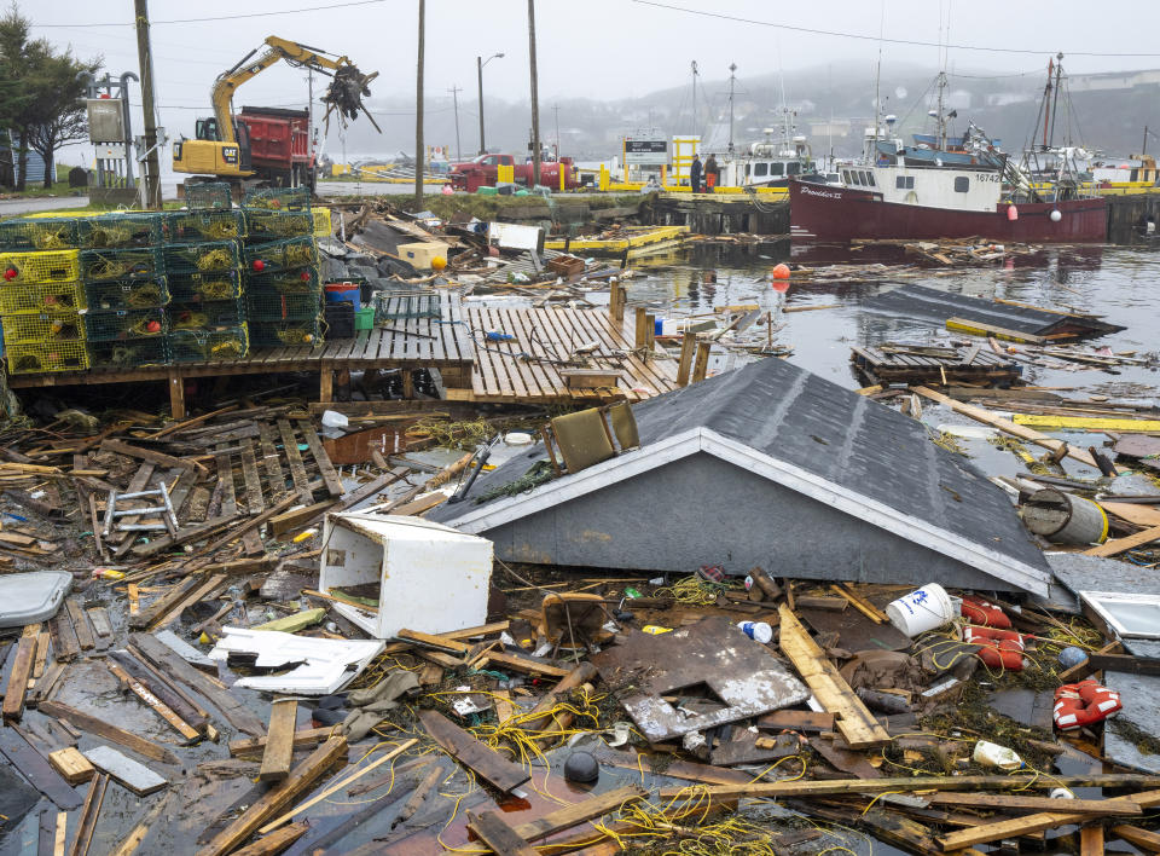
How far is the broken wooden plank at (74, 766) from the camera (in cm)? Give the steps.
Endpoints: (57, 749), (87, 781)
Physical size: about 23.3 cm
Size in pixels = sqrt((87 - 57)^2 + (781 - 749)^2) = 44 px
Focal length: about 950 px
Distance = focal length * physical size / size in pixels = 950 * 23.3 / 44 = 503.1 cm
